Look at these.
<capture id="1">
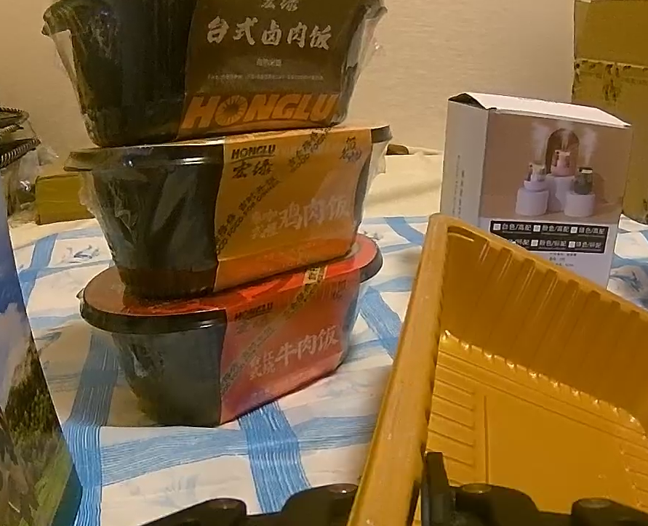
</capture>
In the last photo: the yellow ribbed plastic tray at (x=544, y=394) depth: 30 centimetres
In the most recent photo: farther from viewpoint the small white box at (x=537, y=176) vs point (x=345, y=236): the small white box at (x=537, y=176)
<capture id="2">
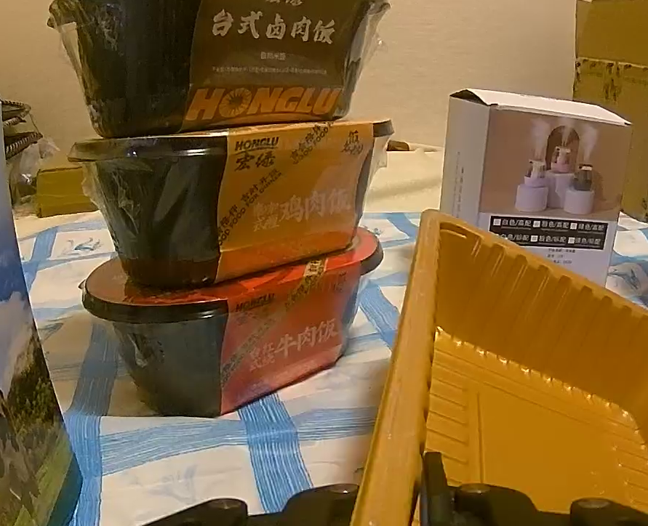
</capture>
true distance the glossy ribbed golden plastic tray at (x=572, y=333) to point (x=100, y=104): 31 centimetres
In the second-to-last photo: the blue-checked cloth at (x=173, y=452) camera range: 29 centimetres
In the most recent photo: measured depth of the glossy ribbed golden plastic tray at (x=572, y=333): 31 centimetres
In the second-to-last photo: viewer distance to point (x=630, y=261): 59 centimetres
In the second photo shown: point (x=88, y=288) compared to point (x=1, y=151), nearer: point (x=1, y=151)
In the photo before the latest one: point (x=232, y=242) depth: 29 centimetres
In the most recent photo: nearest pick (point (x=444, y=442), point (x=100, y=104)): point (x=444, y=442)
